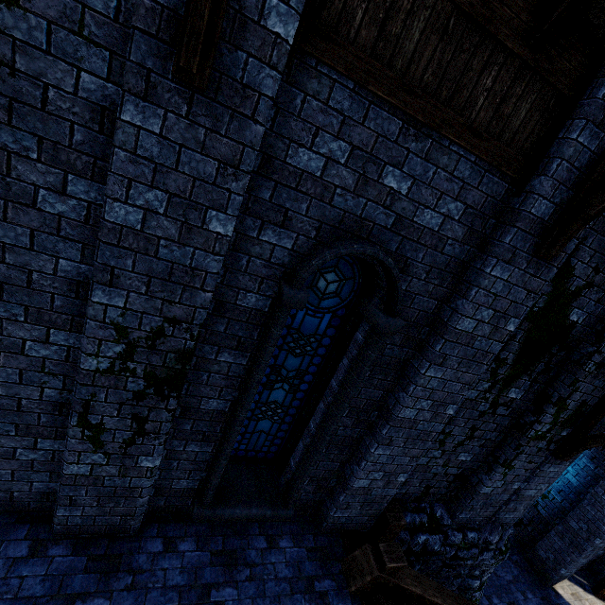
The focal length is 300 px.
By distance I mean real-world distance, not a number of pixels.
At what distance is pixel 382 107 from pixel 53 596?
6152 mm

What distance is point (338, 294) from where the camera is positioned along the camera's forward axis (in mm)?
4027

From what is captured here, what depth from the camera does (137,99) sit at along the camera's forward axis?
2.12m

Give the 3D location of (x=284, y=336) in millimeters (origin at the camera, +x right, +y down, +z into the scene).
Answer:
(-251, 457, 4121)

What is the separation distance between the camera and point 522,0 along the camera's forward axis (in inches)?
102

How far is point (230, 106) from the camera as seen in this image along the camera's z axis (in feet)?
7.41

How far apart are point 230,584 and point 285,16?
6132mm

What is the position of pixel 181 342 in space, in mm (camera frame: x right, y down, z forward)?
(-1202, 401, 3016)

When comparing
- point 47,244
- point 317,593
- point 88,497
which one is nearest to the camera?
point 47,244

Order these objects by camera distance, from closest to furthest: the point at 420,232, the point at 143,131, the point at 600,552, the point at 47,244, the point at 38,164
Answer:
the point at 143,131 < the point at 38,164 < the point at 47,244 < the point at 420,232 < the point at 600,552

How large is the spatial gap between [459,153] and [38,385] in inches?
197

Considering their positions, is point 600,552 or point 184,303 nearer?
point 184,303

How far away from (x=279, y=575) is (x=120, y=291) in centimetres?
453

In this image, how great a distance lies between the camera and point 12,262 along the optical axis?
264 cm

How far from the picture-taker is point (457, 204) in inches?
132

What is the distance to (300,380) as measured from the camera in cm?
453

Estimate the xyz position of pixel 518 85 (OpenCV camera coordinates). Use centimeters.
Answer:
(209, -210, 293)

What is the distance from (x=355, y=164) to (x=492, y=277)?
209 cm

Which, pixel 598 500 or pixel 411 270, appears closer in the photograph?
pixel 411 270

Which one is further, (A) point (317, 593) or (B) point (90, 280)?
(A) point (317, 593)

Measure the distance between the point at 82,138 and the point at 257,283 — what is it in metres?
1.86

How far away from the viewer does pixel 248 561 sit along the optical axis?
4344 mm

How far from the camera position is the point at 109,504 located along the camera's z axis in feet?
12.3
